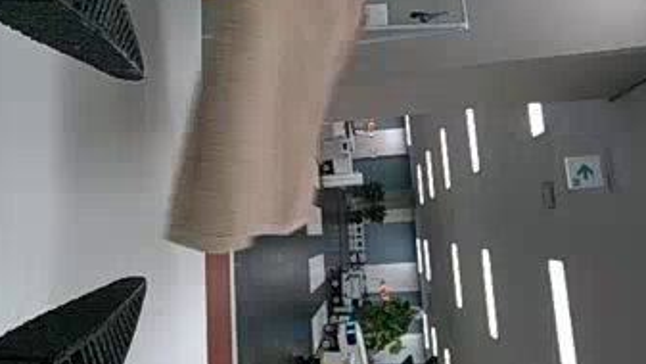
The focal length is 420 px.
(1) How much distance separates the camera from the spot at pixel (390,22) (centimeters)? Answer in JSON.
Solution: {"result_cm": 222.4}
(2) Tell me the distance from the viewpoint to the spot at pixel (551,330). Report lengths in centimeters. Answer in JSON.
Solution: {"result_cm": 410.7}
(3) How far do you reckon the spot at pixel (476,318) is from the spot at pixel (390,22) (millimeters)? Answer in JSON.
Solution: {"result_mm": 6341}
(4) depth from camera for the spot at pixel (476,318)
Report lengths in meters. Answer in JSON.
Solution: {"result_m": 7.216}
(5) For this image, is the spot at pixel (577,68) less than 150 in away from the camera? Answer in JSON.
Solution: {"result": true}
